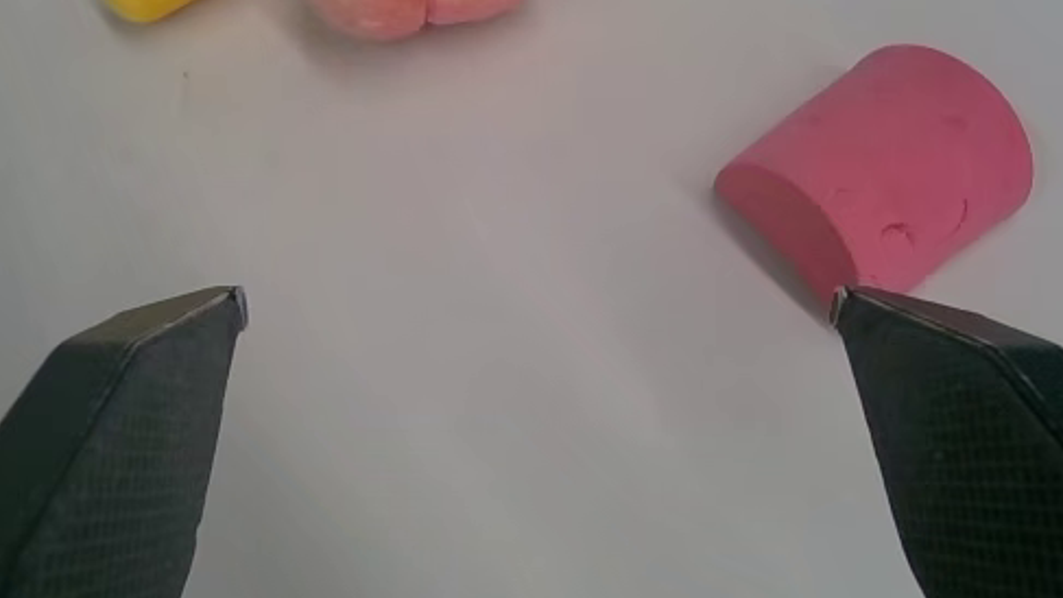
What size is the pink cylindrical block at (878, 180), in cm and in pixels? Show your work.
True size ≈ 5.8 cm
Edges: (780, 255), (998, 90)
Size in the image = sqrt((998 - 780)^2 + (255 - 90)^2) = 273 px
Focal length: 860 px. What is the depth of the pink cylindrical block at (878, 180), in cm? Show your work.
Depth = focal length * true size / size in the image = 860 * 5.8 / 273 = 18.3 cm
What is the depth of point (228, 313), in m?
0.097
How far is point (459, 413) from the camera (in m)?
0.201
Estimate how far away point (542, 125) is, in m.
0.229
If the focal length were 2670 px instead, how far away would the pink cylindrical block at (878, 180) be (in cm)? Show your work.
Depth = focal length * true size / size in the image = 2670 * 5.8 / 273 = 56.7 cm
